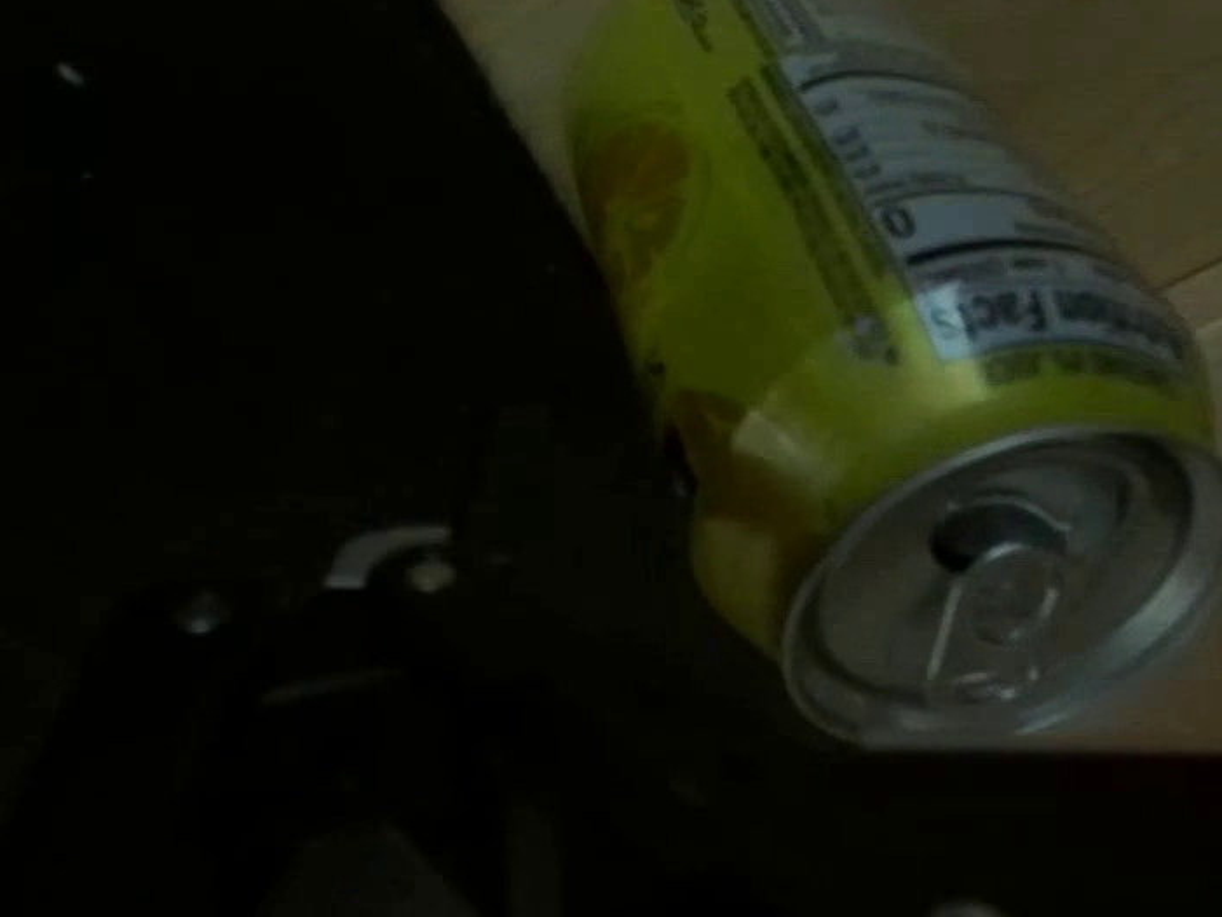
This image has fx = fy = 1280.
Judging by the image, how wide do you think the yellow-green soda can at 839,250 is?
Options: 7.9 inches | 14.9 inches | 2.2 inches | 4.2 inches
2.2 inches
Say the depth of the yellow-green soda can at 839,250.
Options: 8.9 inches | 5.8 inches | 13.6 inches
5.8 inches
What's the biggest dimension of the yellow-green soda can at 839,250?
Options: 3.2 inches | 5.0 inches | 12.1 inches | 7.8 inches
5.0 inches
